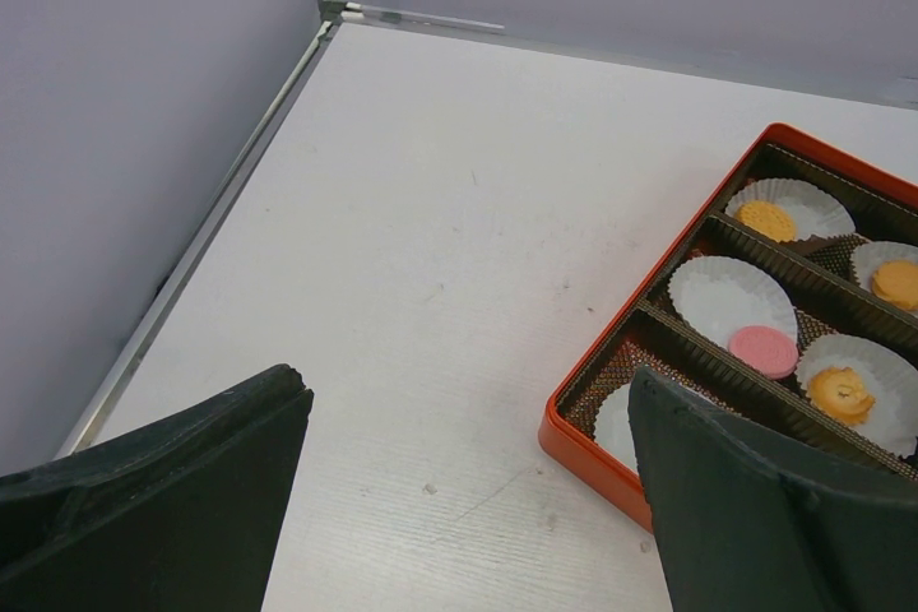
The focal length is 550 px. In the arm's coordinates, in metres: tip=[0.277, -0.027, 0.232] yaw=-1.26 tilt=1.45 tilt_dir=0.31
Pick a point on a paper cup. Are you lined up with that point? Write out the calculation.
Paper cup: pixel (899, 415)
Where the gripper would land if lowered vertically: (465, 533)
Offset right in the picture ≈ 0.287 m
Offset up in the picture ≈ 0.075 m
Picture right, in the arm's axes = (cos(yaw), sin(yaw)) = (cos(-1.26), sin(-1.26)) = (0.306, -0.952)
Picture up, in the arm's axes = (-sin(yaw), cos(yaw)) = (0.952, 0.306)
Move = offset right · picture right + offset up · picture up = 0.287 · (0.306, -0.952) + 0.075 · (0.952, 0.306) = (0.159, -0.250) m
New position = tip + move = (0.277, -0.027) + (0.159, -0.250) = (0.436, -0.277) m
Length of the move = √(0.159² + (-0.250)²) = 0.296 m
Lined up (within 0.02 m)? 0.296 ≥ 0.02, so no
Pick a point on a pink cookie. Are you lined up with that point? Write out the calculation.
Pink cookie: pixel (760, 344)
Where the gripper would land if lowered vertically: (465, 533)
Offset right in the picture ≈ 0.204 m
Offset up in the picture ≈ 0.125 m
Picture right, in the arm's axes = (cos(yaw), sin(yaw)) = (cos(-1.26), sin(-1.26)) = (0.306, -0.952)
Picture up, in the arm's axes = (-sin(yaw), cos(yaw)) = (0.952, 0.306)
Move = offset right · picture right + offset up · picture up = 0.204 · (0.306, -0.952) + 0.125 · (0.952, 0.306) = (0.181, -0.156) m
New position = tip + move = (0.277, -0.027) + (0.181, -0.156) = (0.458, -0.183) m
Length of the move = √(0.181² + (-0.156)²) = 0.239 m
Lined up (within 0.02 m)? 0.239 ≥ 0.02, so no
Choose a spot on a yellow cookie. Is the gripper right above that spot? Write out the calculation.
Yellow cookie: pixel (760, 216)
Where the gripper would land if lowered vertically: (465, 533)
Offset right in the picture ≈ 0.232 m
Offset up in the picture ≈ 0.241 m
Picture right, in the arm's axes = (cos(yaw), sin(yaw)) = (cos(-1.26), sin(-1.26)) = (0.306, -0.952)
Picture up, in the arm's axes = (-sin(yaw), cos(yaw)) = (0.952, 0.306)
Move = offset right · picture right + offset up · picture up = 0.232 · (0.306, -0.952) + 0.241 · (0.952, 0.306) = (0.300, -0.147) m
New position = tip + move = (0.277, -0.027) + (0.300, -0.147) = (0.577, -0.174) m
Length of the move = √(0.300² + (-0.147)²) = 0.334 m
Lined up (within 0.02 m)? 0.334 ≥ 0.02, so no
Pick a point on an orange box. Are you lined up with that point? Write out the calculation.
Orange box: pixel (899, 213)
Where the gripper would land if lowered vertically: (465, 533)
Offset right in the picture ≈ 0.326 m
Offset up in the picture ≈ 0.227 m
Picture right, in the arm's axes = (cos(yaw), sin(yaw)) = (cos(-1.26), sin(-1.26)) = (0.306, -0.952)
Picture up, in the arm's axes = (-sin(yaw), cos(yaw)) = (0.952, 0.306)
Move = offset right · picture right + offset up · picture up = 0.326 · (0.306, -0.952) + 0.227 · (0.952, 0.306) = (0.316, -0.241) m
New position = tip + move = (0.277, -0.027) + (0.316, -0.241) = (0.593, -0.268) m
Length of the move = √(0.316² + (-0.241)²) = 0.397 m
Lined up (within 0.02 m)? 0.397 ≥ 0.02, so no
